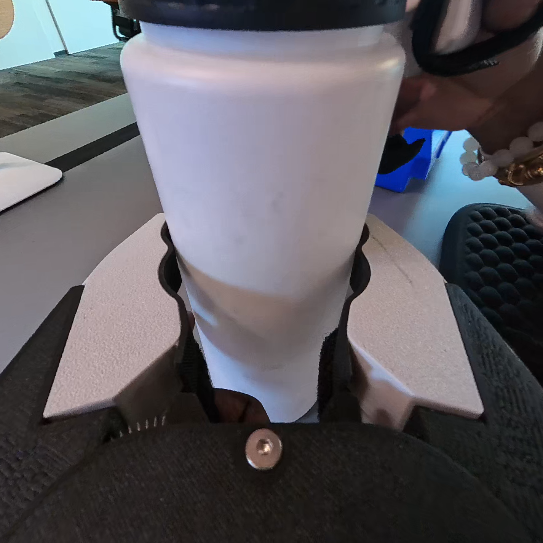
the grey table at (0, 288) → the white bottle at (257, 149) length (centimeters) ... 30.0
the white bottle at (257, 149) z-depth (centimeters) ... 6.0
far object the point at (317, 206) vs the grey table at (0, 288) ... grey table at (0, 288)
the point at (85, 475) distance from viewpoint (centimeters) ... 5.0
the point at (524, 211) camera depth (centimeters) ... 28.6
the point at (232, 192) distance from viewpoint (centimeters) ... 6.8
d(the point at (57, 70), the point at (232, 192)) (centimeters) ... 473.5
